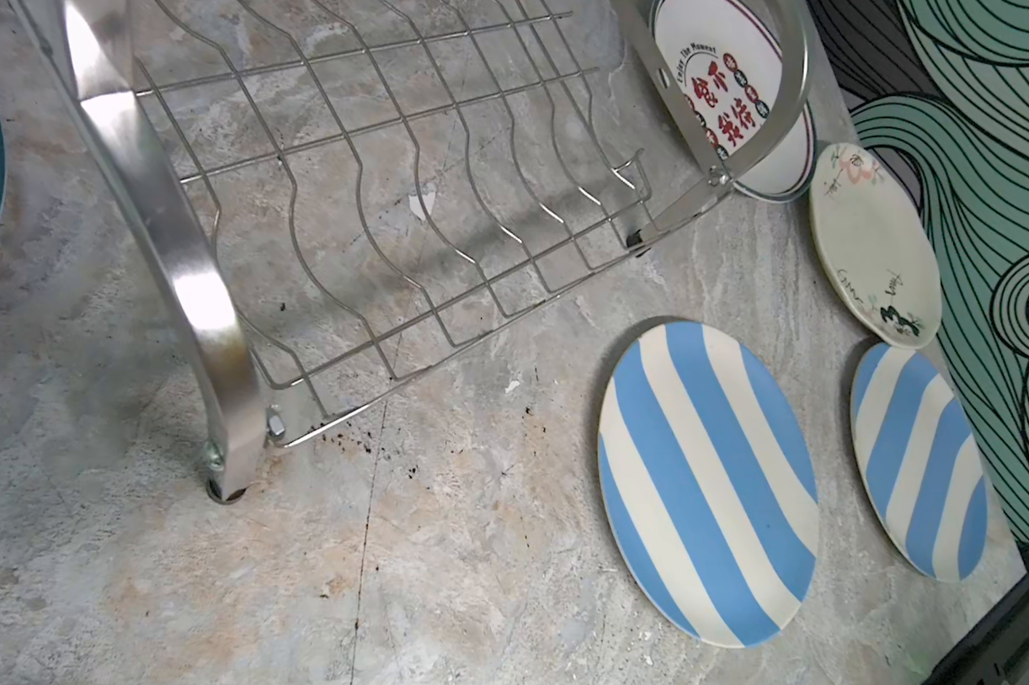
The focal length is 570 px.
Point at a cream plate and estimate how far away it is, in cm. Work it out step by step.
Position in the image: (873, 249)
Endpoints: (829, 145), (915, 348)
Span in pixels = sqrt((915 - 829)^2 + (348 - 145)^2) = 220 px
Actual span ≈ 19.8 cm
Depth = focal length * actual span / span in pixels = 570 * 19.8 / 220 = 51.3 cm
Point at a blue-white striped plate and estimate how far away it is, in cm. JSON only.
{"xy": [711, 498], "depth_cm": 38.5}
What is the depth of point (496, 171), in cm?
36.4
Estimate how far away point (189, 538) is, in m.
0.237
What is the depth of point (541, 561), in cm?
31.3
